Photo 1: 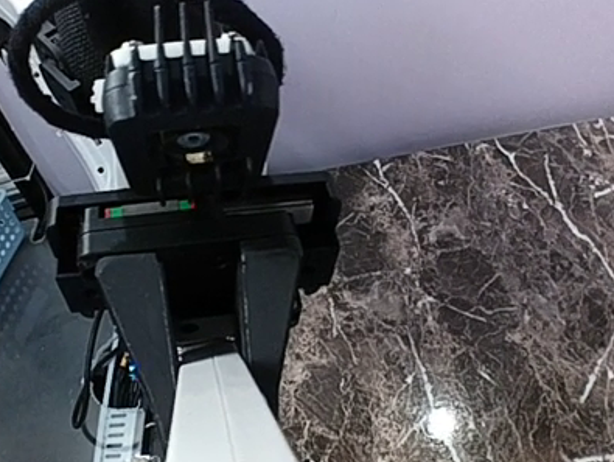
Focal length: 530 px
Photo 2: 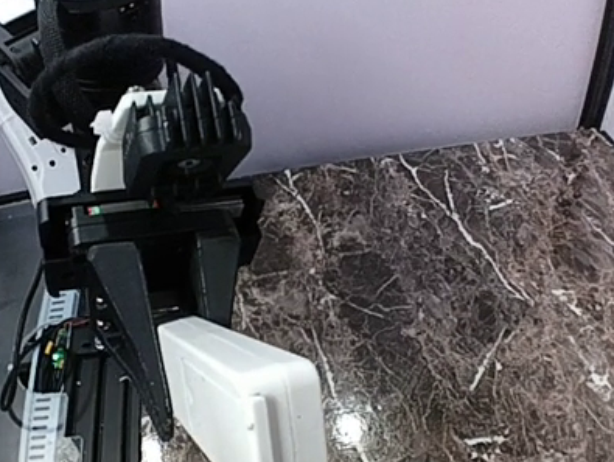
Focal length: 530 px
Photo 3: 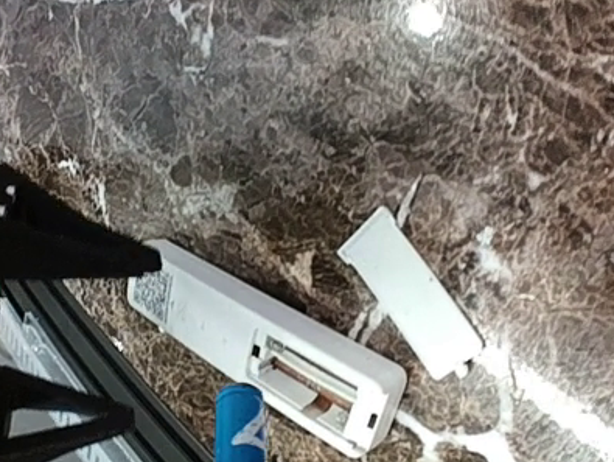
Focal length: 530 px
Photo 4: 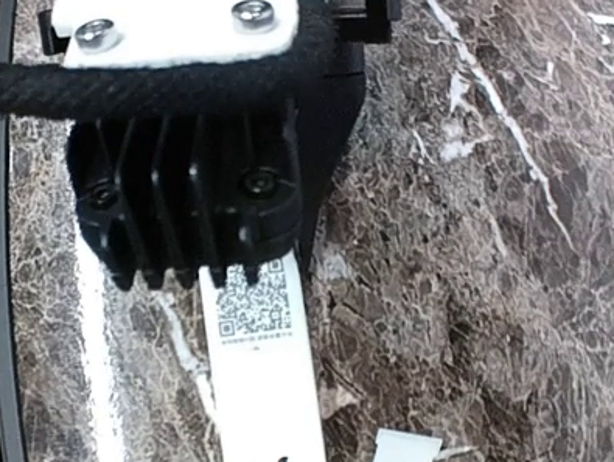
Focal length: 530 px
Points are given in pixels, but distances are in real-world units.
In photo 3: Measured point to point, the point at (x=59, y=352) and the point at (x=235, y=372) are twenty-one centimetres apart.
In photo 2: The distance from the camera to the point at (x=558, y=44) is seventy-three centimetres.
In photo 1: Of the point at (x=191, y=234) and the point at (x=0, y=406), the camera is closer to the point at (x=191, y=234).
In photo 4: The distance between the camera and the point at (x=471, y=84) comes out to twenty-three centimetres.
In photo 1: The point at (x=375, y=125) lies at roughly sixty-nine centimetres from the camera.
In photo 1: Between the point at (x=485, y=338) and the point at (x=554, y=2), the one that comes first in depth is the point at (x=485, y=338).
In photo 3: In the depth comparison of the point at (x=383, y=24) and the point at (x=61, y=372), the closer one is the point at (x=383, y=24).
